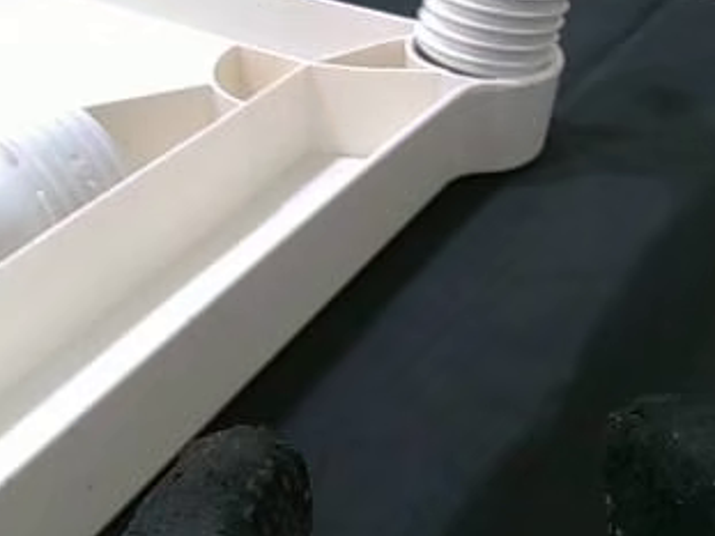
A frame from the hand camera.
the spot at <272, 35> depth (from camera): 34.3 centimetres
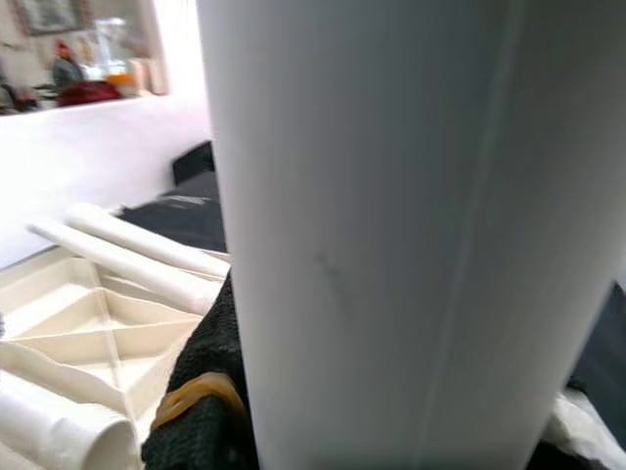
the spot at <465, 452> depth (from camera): 6.3 centimetres
